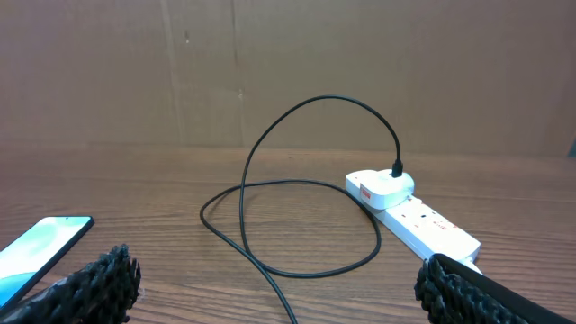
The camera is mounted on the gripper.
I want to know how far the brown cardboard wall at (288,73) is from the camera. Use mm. 583 millimeters.
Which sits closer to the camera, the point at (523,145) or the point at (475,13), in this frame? The point at (475,13).
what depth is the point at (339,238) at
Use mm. 378 millimeters.
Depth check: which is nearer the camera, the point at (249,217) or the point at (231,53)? The point at (249,217).
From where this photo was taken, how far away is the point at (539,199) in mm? 444 millimeters.
